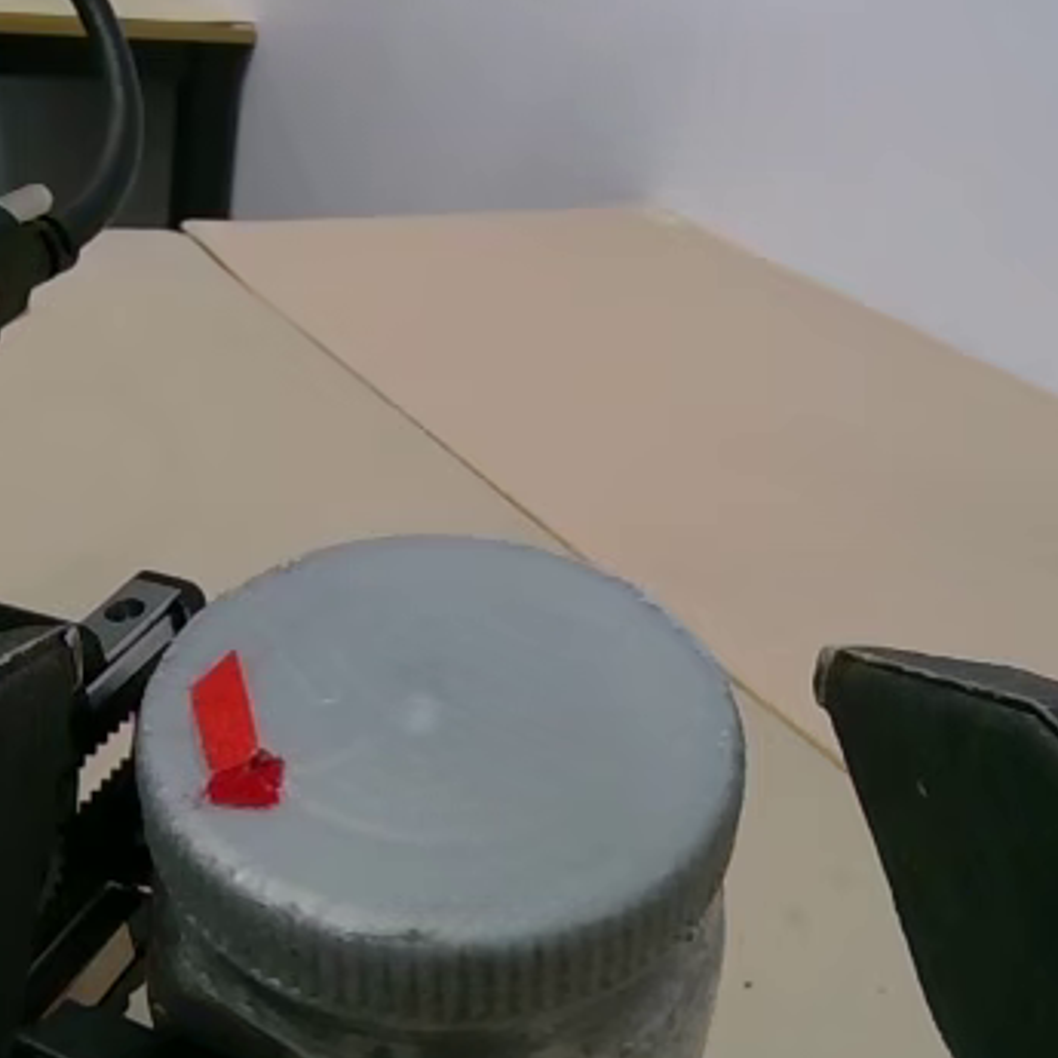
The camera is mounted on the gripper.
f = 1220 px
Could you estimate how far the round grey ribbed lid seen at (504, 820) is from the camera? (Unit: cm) 8.8 cm
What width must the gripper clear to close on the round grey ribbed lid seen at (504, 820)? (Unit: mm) 46 mm
